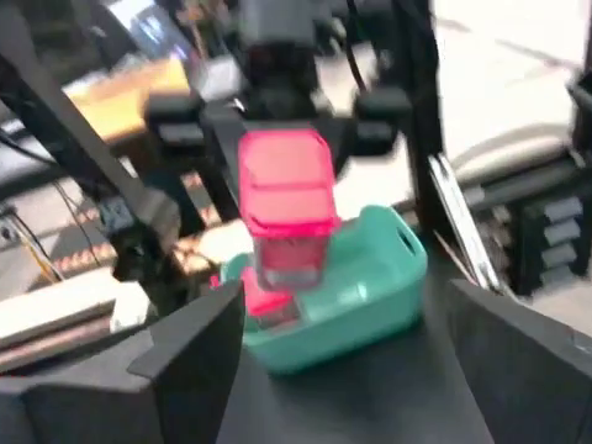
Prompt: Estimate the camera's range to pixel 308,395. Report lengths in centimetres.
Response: 38.6 cm

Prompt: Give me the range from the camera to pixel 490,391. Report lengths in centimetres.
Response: 8.3 cm

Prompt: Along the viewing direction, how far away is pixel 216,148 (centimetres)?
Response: 27.9 cm

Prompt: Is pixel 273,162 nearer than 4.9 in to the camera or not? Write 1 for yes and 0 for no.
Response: 0

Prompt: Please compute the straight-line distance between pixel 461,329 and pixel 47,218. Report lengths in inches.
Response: 135.1 in

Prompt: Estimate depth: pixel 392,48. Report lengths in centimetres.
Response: 37.8 cm

